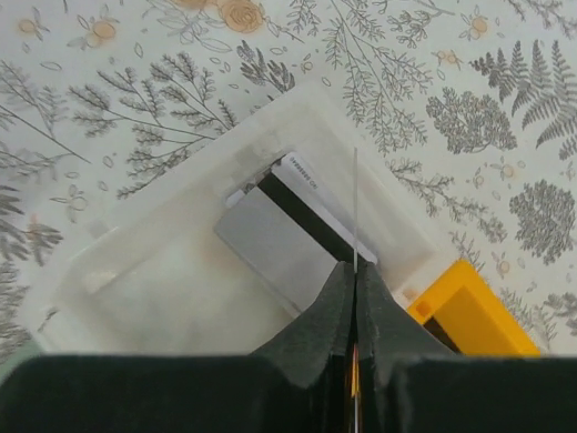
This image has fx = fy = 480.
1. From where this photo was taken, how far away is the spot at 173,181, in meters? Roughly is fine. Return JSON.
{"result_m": 0.23}
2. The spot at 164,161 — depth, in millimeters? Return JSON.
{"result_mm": 307}
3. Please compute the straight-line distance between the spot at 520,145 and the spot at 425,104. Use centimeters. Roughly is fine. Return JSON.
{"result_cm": 8}
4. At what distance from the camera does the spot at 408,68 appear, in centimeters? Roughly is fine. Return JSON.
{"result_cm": 34}
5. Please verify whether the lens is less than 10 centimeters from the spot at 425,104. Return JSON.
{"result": false}
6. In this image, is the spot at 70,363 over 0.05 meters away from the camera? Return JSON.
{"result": false}
